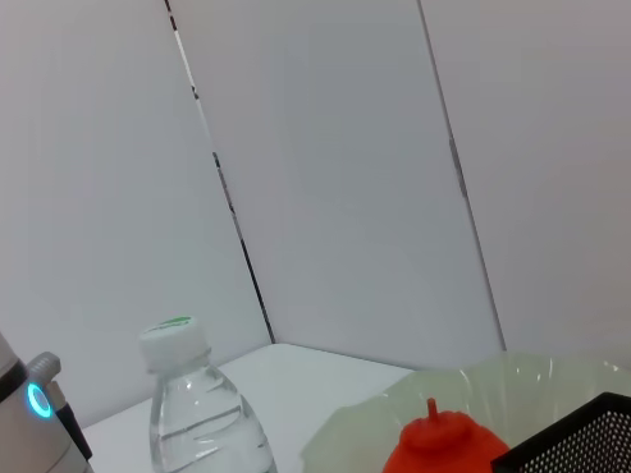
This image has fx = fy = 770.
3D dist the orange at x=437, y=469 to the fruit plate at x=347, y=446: 3.8 inches
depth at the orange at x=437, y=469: 16.8 inches
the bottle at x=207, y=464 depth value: 15.1 inches
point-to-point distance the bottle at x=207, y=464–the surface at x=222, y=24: 21.7 inches
